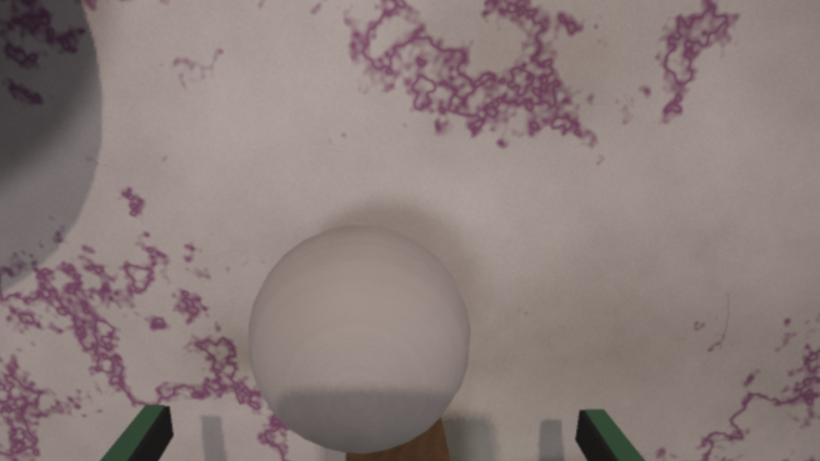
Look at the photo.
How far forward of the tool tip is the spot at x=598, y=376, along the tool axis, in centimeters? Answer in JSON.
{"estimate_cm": 3.2}
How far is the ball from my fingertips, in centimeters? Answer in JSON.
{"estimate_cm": 4.4}
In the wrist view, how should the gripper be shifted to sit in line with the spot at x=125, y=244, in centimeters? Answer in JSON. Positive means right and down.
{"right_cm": -7.8, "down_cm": -4.0}
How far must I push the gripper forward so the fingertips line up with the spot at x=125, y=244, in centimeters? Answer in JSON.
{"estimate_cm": 3.1}
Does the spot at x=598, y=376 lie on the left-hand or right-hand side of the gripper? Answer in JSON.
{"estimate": "right"}
